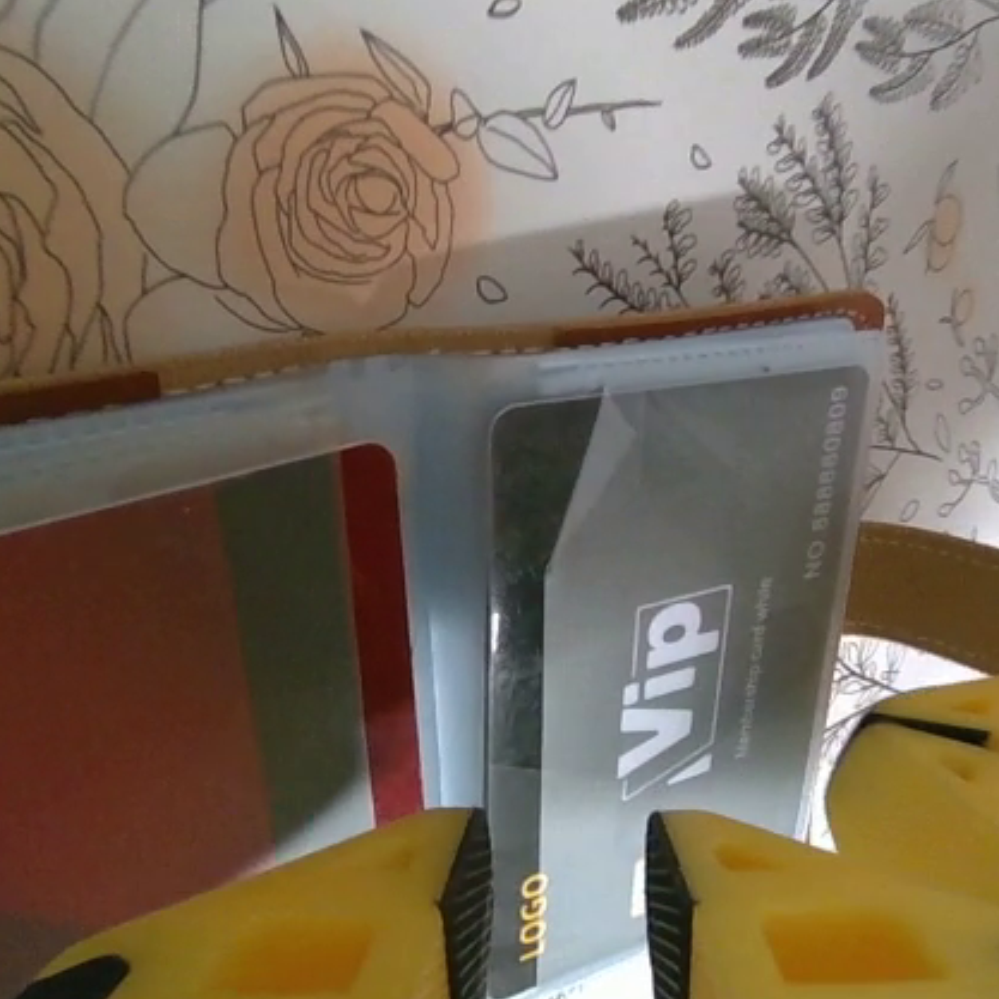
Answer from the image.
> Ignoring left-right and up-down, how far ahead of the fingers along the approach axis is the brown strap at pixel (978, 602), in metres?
approximately 0.058 m
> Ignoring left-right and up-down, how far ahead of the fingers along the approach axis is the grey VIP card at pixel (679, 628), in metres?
approximately 0.035 m
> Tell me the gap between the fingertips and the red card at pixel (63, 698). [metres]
approximately 0.049 m
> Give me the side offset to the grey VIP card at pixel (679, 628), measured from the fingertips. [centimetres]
1.5 cm to the right
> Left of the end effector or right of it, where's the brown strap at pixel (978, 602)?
right
